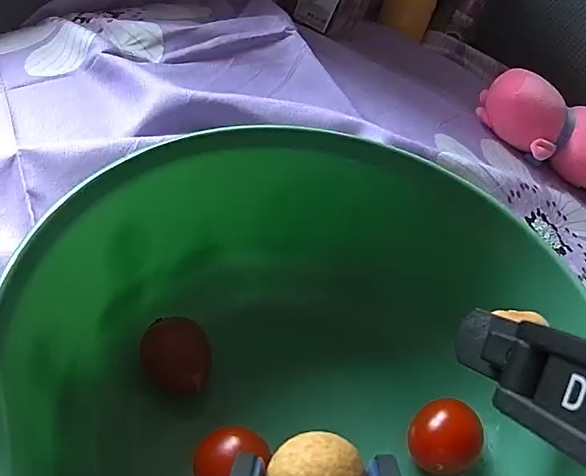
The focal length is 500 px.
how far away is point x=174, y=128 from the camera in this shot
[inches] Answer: 11.5 inches
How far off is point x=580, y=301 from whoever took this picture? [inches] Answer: 6.5 inches
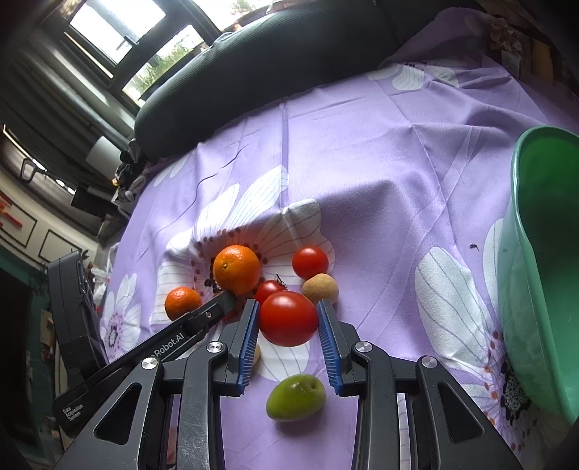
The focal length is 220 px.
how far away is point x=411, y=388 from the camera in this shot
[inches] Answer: 2.4 inches
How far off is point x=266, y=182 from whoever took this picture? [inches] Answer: 9.2 inches
